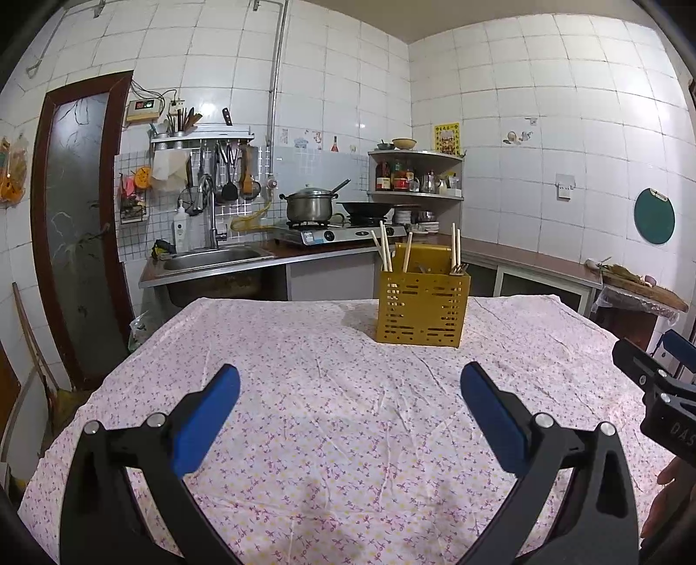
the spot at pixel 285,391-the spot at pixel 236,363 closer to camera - The spot at pixel 285,391.
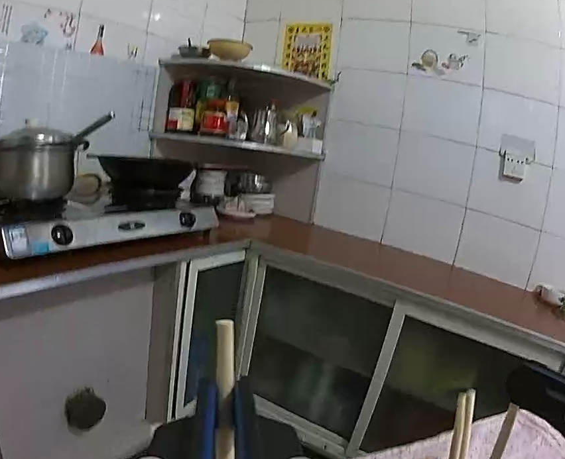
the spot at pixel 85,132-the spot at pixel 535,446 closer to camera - The spot at pixel 535,446.
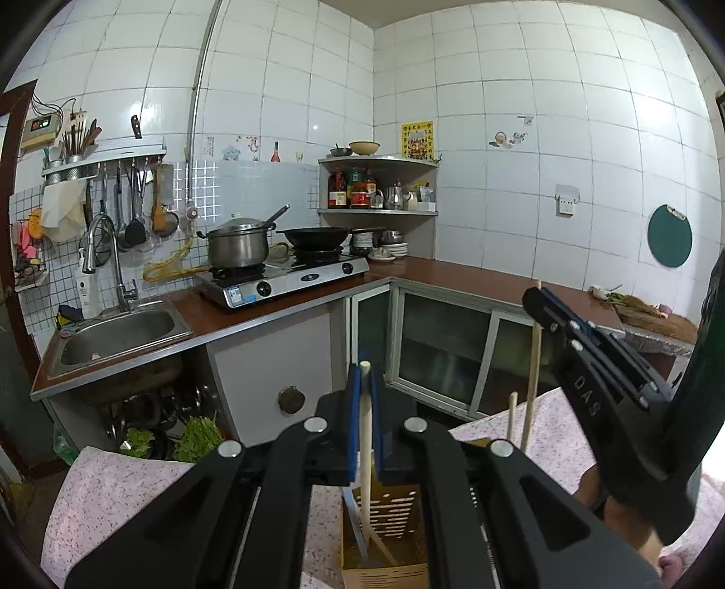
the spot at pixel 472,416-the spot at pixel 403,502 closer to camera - The spot at pixel 403,502.
